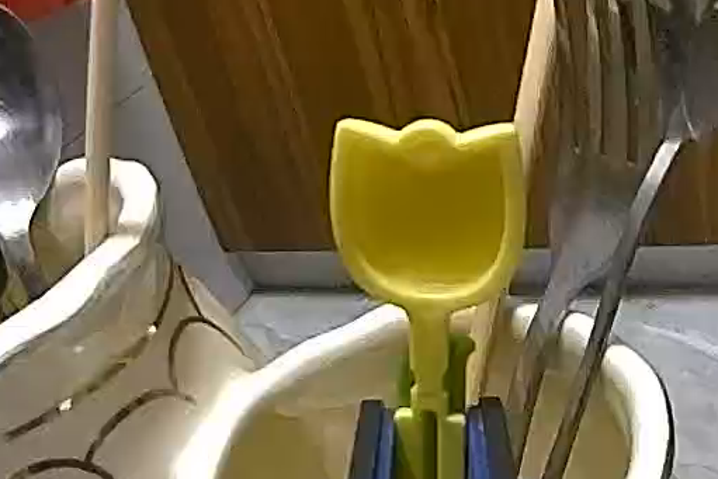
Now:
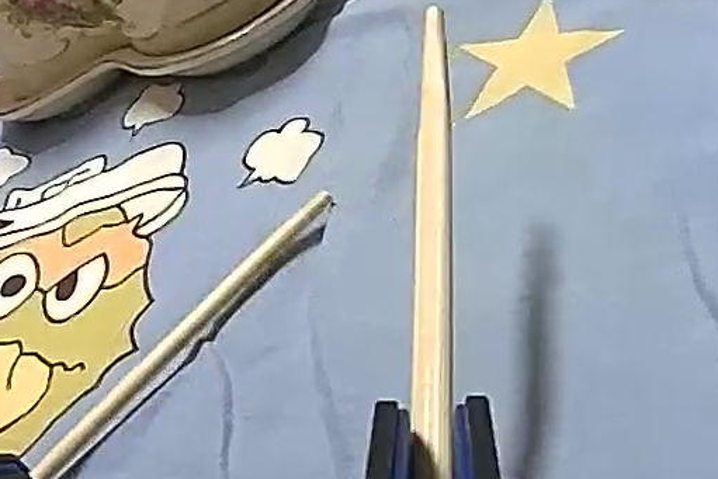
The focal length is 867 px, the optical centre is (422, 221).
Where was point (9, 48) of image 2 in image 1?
out of view
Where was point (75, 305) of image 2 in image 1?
out of view
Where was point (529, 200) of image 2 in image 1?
out of view
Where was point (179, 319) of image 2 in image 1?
out of view
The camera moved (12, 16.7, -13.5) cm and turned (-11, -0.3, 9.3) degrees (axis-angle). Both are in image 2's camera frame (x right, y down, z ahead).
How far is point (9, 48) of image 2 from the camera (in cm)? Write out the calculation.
In image 1: out of view, so can't triangulate
Depth by eye ≈ 32.1 cm
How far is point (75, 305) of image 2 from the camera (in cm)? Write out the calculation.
In image 1: out of view, so can't triangulate
Depth by eye ≈ 25.7 cm
